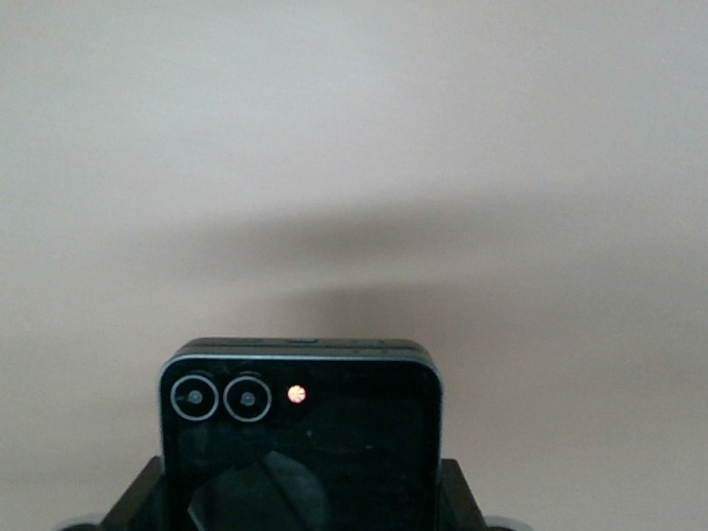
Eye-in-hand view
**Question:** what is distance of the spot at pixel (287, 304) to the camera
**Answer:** ~29.7 cm.

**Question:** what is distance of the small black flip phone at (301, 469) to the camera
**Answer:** ~13.6 cm.

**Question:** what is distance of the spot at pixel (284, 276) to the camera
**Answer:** ~29.3 cm.

